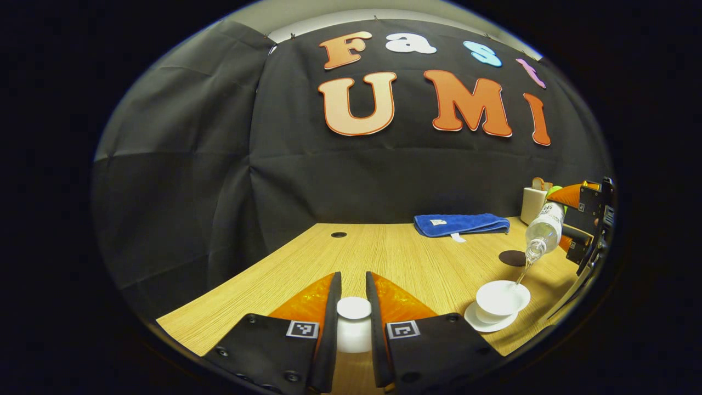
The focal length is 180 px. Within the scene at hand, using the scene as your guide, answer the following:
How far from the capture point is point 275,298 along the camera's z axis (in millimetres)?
248

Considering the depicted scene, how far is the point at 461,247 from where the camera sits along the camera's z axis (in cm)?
42.6

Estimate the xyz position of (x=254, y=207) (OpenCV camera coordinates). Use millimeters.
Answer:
(-414, 35, 674)

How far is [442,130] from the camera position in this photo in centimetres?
54.4

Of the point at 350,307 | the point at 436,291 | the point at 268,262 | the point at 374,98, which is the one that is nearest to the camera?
the point at 350,307

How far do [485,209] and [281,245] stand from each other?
92.4 cm

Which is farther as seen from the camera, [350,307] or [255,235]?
[255,235]

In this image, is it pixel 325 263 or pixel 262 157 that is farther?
pixel 262 157

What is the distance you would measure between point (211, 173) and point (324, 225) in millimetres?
515

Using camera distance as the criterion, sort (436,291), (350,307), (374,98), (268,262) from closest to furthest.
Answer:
(350,307), (436,291), (268,262), (374,98)

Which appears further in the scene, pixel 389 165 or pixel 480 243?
pixel 389 165

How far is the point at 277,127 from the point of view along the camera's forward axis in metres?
0.649

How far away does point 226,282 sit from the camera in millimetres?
264

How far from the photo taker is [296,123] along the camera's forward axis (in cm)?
66.4

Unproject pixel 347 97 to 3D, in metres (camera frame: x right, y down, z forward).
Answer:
(-0.013, -0.477, 0.602)

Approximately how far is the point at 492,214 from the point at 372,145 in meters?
0.607

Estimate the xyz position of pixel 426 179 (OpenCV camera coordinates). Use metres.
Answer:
(0.290, -0.090, 0.618)

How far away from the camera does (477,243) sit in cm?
42.5

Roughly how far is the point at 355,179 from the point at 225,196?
1.650ft

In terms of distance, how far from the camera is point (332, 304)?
9.3 cm

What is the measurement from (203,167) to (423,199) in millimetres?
806

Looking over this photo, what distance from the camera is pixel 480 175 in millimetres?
543

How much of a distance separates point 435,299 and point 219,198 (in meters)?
0.683
